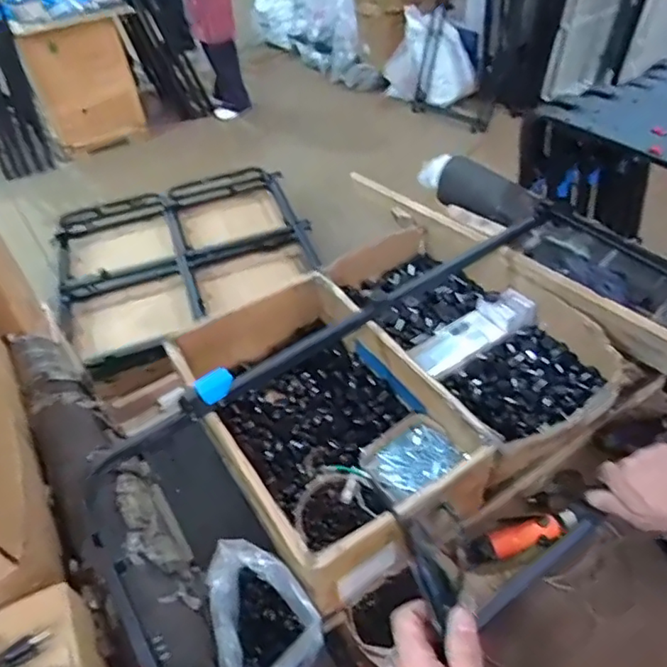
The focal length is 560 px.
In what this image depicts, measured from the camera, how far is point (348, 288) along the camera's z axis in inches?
51.86

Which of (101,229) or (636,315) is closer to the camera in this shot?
(636,315)

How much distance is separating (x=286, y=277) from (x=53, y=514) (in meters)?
1.65

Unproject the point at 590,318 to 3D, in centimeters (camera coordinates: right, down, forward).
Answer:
(48.9, -2.8, 105.8)

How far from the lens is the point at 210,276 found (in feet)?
7.64

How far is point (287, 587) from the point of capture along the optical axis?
29.32 inches

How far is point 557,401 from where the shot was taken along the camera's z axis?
1.05m

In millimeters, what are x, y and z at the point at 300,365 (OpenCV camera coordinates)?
(-69, 66, 1171)

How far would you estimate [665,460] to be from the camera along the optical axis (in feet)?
2.02

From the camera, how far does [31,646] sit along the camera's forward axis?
0.59m

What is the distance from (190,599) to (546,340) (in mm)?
807

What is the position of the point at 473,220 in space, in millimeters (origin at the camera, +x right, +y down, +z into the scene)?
(334, -270, 1325)

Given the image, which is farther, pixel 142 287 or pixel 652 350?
pixel 142 287

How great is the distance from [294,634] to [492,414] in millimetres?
510

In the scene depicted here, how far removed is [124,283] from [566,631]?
1983mm

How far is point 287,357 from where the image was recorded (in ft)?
3.91

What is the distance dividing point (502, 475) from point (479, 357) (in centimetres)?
25.0

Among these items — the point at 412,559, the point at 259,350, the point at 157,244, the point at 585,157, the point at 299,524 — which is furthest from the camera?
the point at 157,244

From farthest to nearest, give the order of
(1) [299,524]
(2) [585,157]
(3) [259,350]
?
(2) [585,157]
(3) [259,350]
(1) [299,524]

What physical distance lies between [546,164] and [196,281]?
1.48 m

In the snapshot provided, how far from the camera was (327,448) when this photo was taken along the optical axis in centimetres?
102.0

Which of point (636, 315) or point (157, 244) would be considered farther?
point (157, 244)

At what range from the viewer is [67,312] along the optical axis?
2.19 metres
